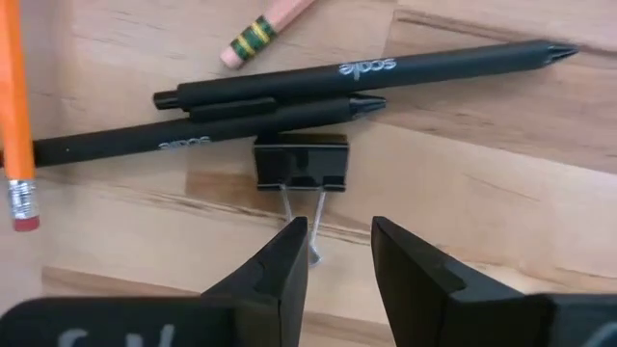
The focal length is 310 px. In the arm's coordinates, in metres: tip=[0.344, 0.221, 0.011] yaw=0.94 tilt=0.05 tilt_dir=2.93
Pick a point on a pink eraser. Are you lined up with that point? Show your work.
Pink eraser: at (231, 58)
Going straight down, the gripper lands at: (341, 207)
Offset right in the image ≈ -0.038 m
Offset up in the image ≈ 0.056 m
Image right, in the arm's axes = (cos(yaw), sin(yaw)) = (cos(0.94), sin(0.94)) = (0.590, 0.808)
Image up, in the arm's axes = (-sin(yaw), cos(yaw)) = (-0.808, 0.590)
Move = offset right × image right + offset up × image up = -0.038 × (0.590, 0.808) + 0.056 × (-0.808, 0.590) = (-0.068, 0.002) m
Target = tip + move = (0.344, 0.221) + (-0.068, 0.002) = (0.276, 0.223) m
Distance to move = √((-0.068)² + 0.002²) = 0.068 m
Lined up (within 0.02 m)? 0.068 ≥ 0.02, so no
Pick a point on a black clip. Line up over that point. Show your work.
Black clip: at (300, 161)
Going straight down, the gripper lands at: (341, 207)
Offset right in the image ≈ -0.015 m
Offset up in the image ≈ 0.021 m
Image right, in the arm's axes = (cos(yaw), sin(yaw)) = (cos(0.94), sin(0.94)) = (0.590, 0.808)
Image up, in the arm's axes = (-sin(yaw), cos(yaw)) = (-0.808, 0.590)
Move = offset right × image right + offset up × image up = -0.015 × (0.590, 0.808) + 0.021 × (-0.808, 0.590) = (-0.026, 0.000) m
Target = tip + move = (0.344, 0.221) + (-0.026, 0.000) = (0.318, 0.221) m
Distance to move = √((-0.026)² + 0.000²) = 0.026 m
Lined up before moving (within 0.02 m)? 0.026 ≥ 0.02, so no
